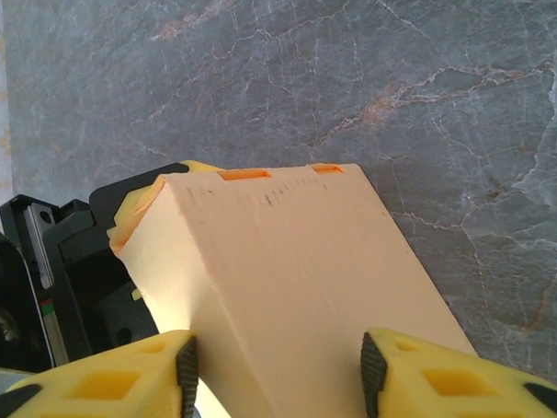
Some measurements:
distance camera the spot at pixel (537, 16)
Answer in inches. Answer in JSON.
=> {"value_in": 4.6}
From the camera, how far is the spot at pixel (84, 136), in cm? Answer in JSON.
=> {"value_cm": 34.8}
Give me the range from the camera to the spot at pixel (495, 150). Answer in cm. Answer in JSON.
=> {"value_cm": 12.8}
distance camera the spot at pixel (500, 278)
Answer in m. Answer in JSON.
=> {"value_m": 0.132}
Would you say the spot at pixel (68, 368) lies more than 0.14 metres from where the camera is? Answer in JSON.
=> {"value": false}
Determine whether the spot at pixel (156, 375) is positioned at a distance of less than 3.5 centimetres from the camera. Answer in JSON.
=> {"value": false}
